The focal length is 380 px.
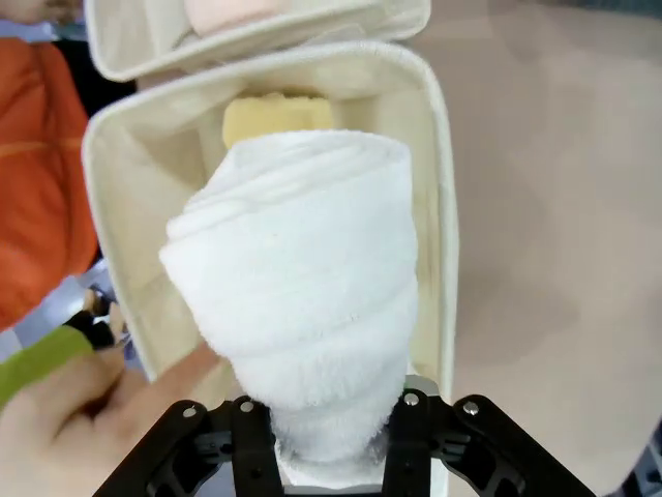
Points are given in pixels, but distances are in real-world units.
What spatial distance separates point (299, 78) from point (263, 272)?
0.15 m

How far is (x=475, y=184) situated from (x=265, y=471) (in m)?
0.27

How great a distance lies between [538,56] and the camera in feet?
0.77

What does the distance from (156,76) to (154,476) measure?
336 mm

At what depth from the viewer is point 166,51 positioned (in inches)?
9.64

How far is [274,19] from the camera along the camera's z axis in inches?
6.53

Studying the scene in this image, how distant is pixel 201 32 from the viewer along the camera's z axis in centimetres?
21.7

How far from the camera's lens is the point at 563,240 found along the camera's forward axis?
28.4 centimetres

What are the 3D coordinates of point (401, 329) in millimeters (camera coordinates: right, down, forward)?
(21, 22, 105)

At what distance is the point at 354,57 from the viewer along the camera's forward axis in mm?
153

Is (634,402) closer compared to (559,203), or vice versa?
(559,203)

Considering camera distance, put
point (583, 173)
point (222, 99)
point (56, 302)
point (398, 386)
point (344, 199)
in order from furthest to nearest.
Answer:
point (56, 302), point (583, 173), point (222, 99), point (398, 386), point (344, 199)

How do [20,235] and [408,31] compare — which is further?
[20,235]

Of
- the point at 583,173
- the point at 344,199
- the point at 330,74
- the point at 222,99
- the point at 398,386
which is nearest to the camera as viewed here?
the point at 344,199

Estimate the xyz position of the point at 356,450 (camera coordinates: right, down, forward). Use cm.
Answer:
(0.8, 6.3, 11.0)

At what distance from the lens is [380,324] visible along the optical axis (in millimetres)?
100

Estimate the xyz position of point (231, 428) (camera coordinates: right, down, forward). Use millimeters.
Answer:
(-28, 49, 96)

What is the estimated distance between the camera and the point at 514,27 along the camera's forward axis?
23.0 cm

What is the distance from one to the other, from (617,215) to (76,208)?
0.64m

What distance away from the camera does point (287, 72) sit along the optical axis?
0.18 m

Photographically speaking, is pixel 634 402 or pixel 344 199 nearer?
pixel 344 199

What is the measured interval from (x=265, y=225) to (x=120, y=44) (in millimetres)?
228

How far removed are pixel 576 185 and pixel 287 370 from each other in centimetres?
28.9
